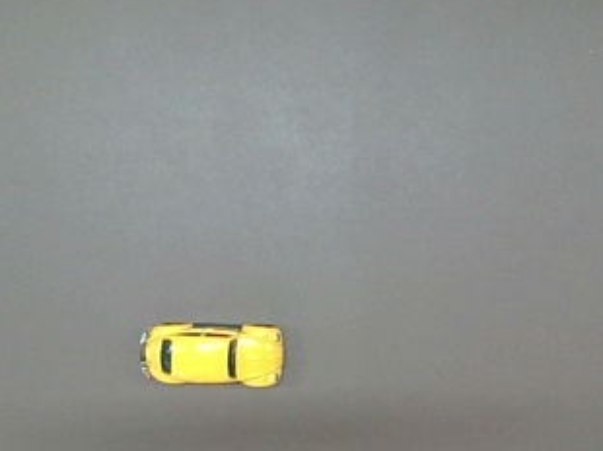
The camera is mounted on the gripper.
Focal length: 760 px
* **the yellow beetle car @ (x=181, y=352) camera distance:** 56.7 cm
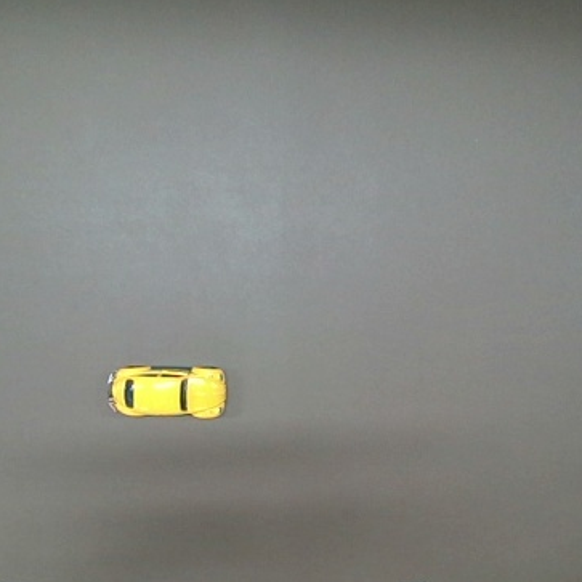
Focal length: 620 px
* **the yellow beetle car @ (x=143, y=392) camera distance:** 56.8 cm
